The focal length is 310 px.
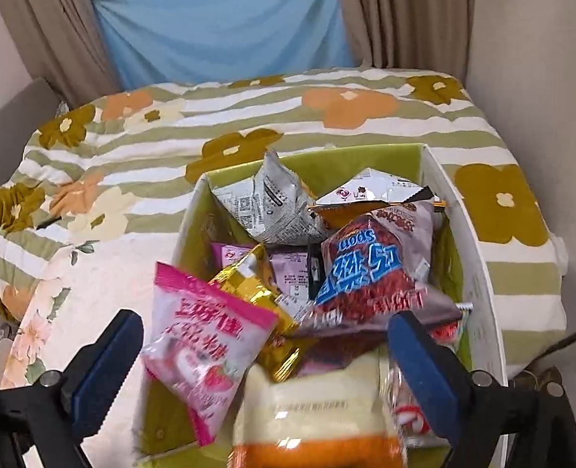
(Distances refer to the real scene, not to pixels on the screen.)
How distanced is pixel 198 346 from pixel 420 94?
41.28 inches

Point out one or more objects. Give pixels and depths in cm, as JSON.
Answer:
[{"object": "box", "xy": [480, 268], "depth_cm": 19.1}]

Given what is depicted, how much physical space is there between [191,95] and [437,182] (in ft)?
3.721

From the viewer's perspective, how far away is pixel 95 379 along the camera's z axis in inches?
2.65

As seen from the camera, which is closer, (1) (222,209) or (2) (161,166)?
(1) (222,209)

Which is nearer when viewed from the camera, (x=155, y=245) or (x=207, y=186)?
(x=207, y=186)

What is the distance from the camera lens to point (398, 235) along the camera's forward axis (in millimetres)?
186

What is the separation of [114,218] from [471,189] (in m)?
0.956

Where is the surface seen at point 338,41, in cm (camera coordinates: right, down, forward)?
(25.8, -90.6, 121.8)

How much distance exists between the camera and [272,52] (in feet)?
4.202

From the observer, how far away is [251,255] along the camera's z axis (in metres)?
0.250

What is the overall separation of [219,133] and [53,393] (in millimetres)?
934

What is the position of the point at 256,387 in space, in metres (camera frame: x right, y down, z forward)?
(-0.017, 0.093, 0.166)

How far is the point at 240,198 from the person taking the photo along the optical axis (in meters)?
0.299

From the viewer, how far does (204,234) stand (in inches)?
11.96

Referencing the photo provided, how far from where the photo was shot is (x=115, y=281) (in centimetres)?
40.3

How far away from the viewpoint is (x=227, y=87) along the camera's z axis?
1149mm

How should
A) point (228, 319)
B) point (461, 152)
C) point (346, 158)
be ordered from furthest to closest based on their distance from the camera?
point (461, 152) > point (346, 158) > point (228, 319)
